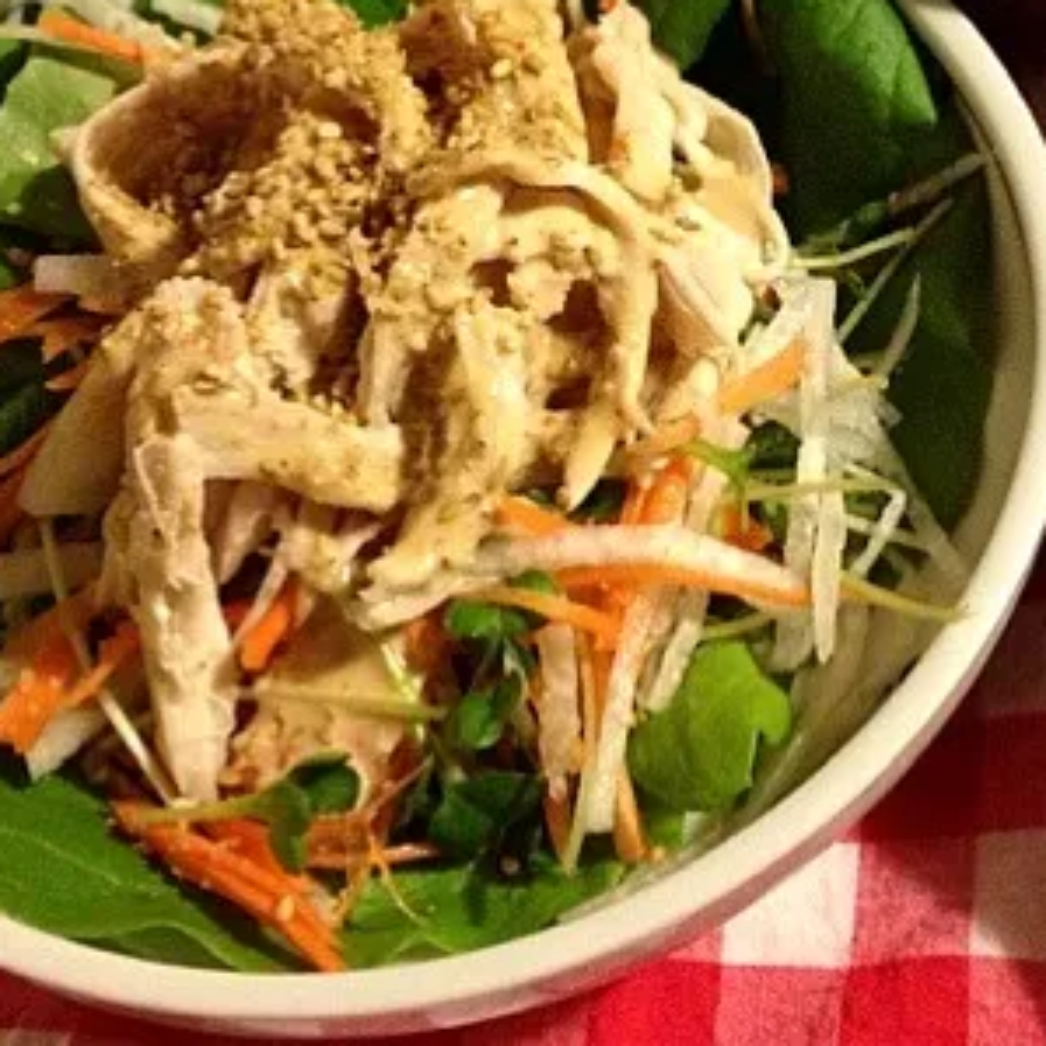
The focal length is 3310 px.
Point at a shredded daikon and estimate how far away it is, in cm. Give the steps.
Pixel: (645, 550)
Edge pixels: (481, 547), (802, 582)
Size in the image = sqrt((802 - 481)^2 + (582 - 547)^2) = 323 px
Actual size ≈ 3.8 cm
Distance = focal length * actual size / size in the image = 3310 * 3.8 / 323 = 38.9 cm
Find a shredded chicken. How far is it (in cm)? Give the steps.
Pixel: (383, 323)
Edge pixels: (145, 666), (620, 8)
Size in the image = sqrt((620 - 145)^2 + (666 - 8)^2) = 812 px
Actual size ≈ 9.7 cm
Distance = focal length * actual size / size in the image = 3310 * 9.7 / 812 = 39.5 cm
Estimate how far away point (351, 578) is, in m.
0.388
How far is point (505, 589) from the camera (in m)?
0.390
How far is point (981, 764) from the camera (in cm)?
41.6
